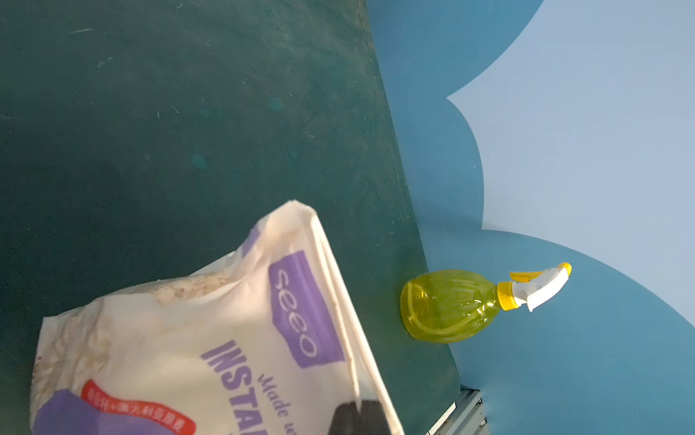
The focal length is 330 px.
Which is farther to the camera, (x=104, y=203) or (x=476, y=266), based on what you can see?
(x=476, y=266)

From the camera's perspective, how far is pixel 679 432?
38.3 centimetres

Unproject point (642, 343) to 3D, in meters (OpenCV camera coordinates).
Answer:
(0.378, 0.150, 0.399)

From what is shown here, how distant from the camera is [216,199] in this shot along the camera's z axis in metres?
0.282

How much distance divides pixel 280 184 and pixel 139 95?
0.131 metres

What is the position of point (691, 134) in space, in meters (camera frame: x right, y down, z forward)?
(0.388, -0.088, 0.350)

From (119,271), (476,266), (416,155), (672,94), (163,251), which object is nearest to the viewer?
(119,271)

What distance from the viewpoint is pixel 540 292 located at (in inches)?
13.68

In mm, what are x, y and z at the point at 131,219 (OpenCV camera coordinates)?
(-149, 2, 235)

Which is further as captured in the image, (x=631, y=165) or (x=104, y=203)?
(x=631, y=165)

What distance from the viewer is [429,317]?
0.421 meters

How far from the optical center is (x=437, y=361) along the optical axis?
0.472m

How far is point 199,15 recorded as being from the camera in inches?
12.09

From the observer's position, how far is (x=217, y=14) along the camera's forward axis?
0.322 meters

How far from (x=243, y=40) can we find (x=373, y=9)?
0.329 metres

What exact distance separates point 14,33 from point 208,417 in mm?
251

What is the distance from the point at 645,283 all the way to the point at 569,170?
0.159 meters

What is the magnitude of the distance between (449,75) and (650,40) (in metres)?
0.240

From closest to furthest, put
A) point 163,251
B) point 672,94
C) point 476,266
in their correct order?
point 163,251
point 672,94
point 476,266

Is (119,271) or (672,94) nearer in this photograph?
(119,271)

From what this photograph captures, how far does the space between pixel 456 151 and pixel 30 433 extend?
0.521 meters

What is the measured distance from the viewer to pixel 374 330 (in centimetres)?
39.0

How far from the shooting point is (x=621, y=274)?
1.331 feet
